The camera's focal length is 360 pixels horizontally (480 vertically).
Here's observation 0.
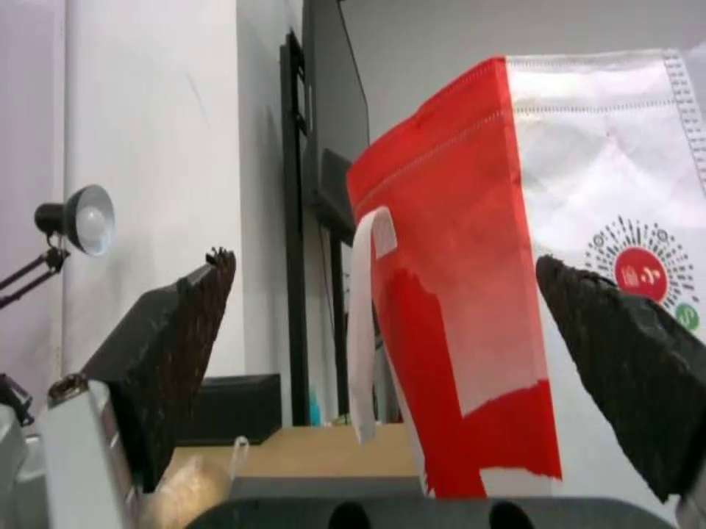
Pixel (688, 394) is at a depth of 7 centimeters.
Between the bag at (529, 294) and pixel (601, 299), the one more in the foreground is pixel (601, 299).
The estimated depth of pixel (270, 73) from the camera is 114 centimeters.
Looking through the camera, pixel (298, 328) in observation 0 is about 97 centimeters away.
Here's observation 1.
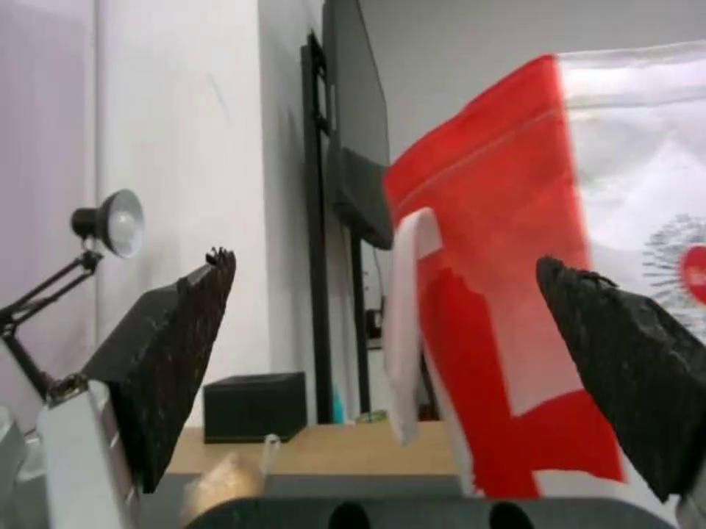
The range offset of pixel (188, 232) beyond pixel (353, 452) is 30 centimeters.
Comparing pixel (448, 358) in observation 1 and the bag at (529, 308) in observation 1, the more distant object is pixel (448, 358) in observation 1.
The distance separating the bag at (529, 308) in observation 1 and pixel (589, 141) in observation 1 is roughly 7 centimeters.
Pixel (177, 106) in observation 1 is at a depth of 101 centimeters.
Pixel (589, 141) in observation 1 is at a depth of 18 centimeters.
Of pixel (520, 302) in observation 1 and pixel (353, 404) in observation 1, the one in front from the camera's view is pixel (520, 302) in observation 1.
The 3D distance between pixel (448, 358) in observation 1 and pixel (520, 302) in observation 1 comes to 5 centimeters.
